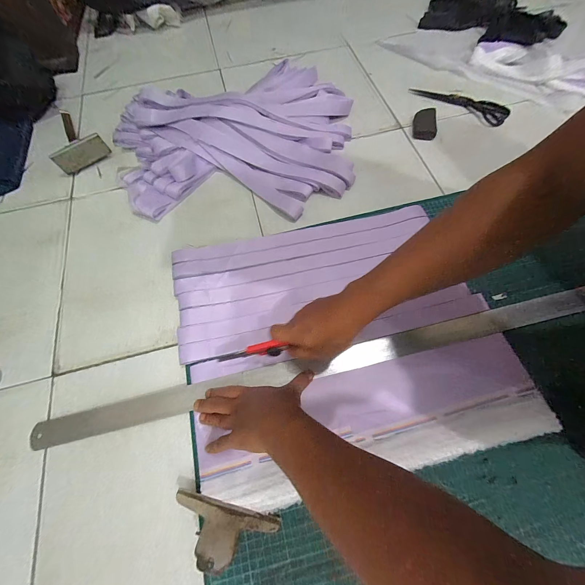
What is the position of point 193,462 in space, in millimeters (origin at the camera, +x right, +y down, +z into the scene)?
(-145, 248, 380)

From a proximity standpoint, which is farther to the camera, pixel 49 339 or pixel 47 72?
pixel 47 72

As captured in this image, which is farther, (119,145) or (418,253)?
(119,145)

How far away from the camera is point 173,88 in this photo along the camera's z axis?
777 mm

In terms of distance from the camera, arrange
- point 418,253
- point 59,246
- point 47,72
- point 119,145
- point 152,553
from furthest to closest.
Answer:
point 47,72, point 119,145, point 59,246, point 152,553, point 418,253

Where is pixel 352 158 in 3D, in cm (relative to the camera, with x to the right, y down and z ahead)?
(13.8, -30.7, 59.7)

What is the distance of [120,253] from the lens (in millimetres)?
513

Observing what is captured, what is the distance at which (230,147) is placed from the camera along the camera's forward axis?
1.889ft

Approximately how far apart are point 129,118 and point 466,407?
0.884 meters

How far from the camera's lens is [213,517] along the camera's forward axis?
0.332 meters

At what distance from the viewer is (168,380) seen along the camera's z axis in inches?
16.53

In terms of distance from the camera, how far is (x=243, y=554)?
0.334m

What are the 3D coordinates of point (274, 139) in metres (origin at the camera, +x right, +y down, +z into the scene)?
(-0.041, -0.344, 0.585)

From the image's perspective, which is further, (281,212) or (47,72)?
(47,72)

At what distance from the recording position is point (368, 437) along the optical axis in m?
0.371

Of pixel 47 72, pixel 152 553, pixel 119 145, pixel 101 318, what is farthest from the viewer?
pixel 47 72

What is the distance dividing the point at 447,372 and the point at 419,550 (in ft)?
0.965

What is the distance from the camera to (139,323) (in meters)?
0.461

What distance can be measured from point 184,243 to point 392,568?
532mm

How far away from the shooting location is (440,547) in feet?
0.536

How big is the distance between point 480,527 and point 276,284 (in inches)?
14.92

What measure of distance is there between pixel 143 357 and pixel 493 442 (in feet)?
1.763

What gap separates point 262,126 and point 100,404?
2.015 ft
